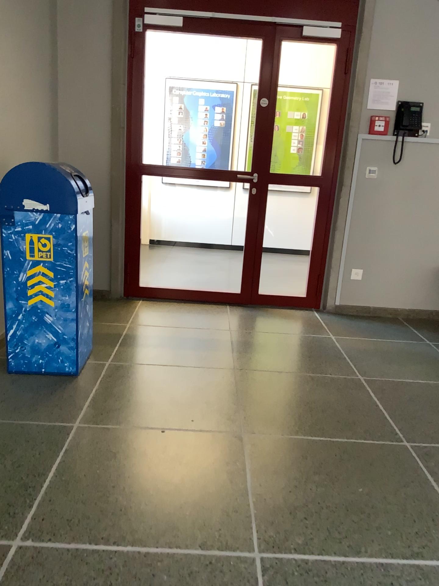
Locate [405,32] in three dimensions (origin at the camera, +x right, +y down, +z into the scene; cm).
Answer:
(136, -186, 357)

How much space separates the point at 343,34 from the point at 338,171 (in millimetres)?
986

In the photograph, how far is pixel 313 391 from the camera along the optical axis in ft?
8.46

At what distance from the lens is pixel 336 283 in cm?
403

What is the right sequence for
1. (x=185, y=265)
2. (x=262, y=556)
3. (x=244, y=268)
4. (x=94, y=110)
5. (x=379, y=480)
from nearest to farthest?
(x=262, y=556) → (x=379, y=480) → (x=94, y=110) → (x=244, y=268) → (x=185, y=265)

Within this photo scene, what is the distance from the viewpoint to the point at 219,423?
220cm

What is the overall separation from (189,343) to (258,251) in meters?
1.23

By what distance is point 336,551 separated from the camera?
1.50m

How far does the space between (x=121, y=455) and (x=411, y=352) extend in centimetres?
215

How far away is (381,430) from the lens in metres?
2.23

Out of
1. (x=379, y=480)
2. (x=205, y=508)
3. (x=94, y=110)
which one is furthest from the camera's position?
(x=94, y=110)

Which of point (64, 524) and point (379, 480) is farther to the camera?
point (379, 480)

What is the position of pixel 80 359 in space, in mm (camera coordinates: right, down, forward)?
(-753, 395, 2652)

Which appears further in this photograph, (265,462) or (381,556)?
(265,462)

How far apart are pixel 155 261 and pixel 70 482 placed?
3234 millimetres

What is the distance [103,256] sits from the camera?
395 cm

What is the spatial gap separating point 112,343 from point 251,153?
190cm

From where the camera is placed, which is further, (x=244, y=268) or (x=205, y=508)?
(x=244, y=268)

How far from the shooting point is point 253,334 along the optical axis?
11.2 ft

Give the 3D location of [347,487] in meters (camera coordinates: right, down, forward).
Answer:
(0.48, 0.75, 1.81)

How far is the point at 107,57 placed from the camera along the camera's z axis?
141 inches

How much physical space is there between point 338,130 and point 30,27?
2263 mm

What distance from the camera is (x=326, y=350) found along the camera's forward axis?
10.4ft
